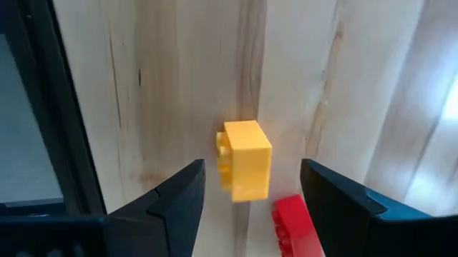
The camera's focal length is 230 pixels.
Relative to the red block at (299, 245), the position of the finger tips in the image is higher.
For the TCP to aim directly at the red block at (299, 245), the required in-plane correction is 3.2 cm to the right and 6.6 cm down.
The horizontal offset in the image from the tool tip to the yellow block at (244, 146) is 0.5 cm to the left.
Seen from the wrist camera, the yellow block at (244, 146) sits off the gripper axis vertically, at 0.9 cm up.
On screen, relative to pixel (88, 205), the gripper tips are higher.
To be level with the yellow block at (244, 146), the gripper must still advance 0.5 cm.
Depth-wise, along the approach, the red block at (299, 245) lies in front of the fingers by 1.6 cm.
